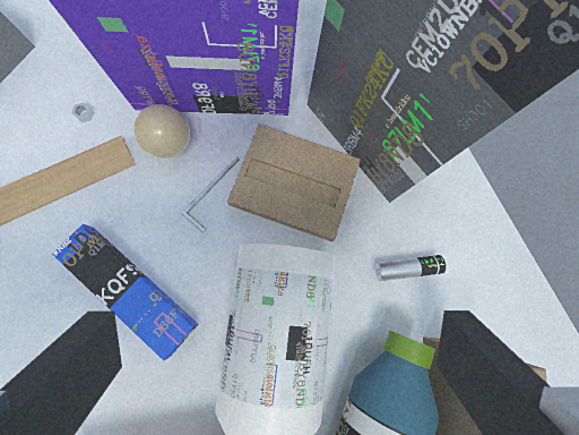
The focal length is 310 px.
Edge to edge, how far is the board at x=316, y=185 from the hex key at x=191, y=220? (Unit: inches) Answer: 0.2
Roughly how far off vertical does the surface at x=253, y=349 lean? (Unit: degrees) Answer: 66
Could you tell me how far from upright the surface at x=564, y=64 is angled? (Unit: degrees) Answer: 0
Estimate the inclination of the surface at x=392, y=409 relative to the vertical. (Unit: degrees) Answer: 68
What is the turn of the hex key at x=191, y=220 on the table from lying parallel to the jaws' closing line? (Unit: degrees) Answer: 50
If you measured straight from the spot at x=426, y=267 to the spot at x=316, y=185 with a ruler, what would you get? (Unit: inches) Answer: 4.1
